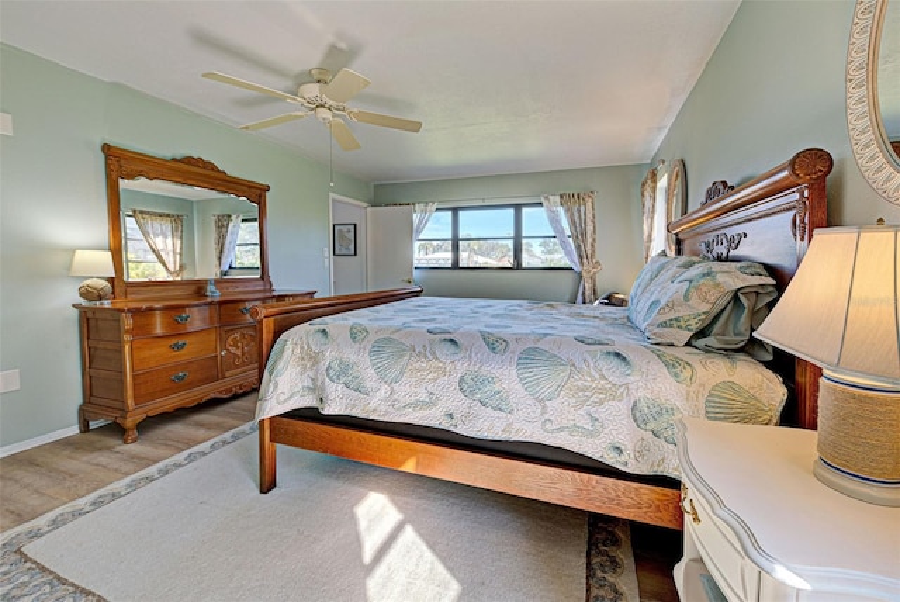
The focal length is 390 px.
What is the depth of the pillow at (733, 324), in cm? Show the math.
Endpoints: (690, 345), (769, 346)
Actual span: about 28.6 cm
Span in pixels = sqrt((769 - 690)^2 + (346 - 345)^2) = 79 px
Depth = focal length * actual span / span in pixels = 390 * 28.6 / 79 = 141.2 cm
